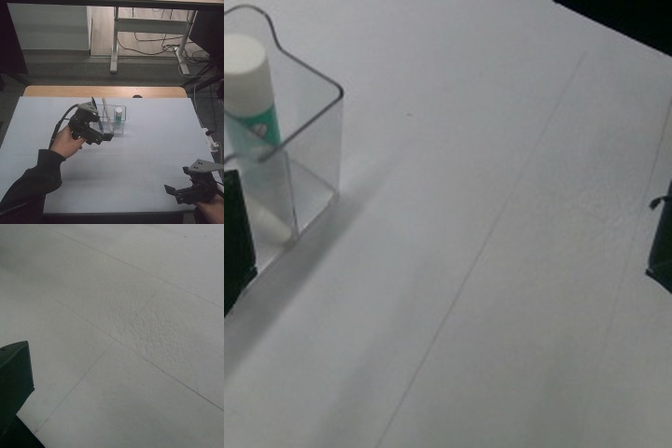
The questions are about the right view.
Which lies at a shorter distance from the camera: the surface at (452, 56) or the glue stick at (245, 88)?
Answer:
the glue stick at (245, 88)
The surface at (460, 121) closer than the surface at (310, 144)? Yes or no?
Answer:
no
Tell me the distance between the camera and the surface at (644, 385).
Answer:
9.6 in
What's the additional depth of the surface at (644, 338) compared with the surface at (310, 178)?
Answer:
2.0 in
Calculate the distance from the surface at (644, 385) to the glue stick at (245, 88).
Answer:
10.4 in
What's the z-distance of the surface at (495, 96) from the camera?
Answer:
13.5 in
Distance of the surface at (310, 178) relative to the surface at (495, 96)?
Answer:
7.6 in
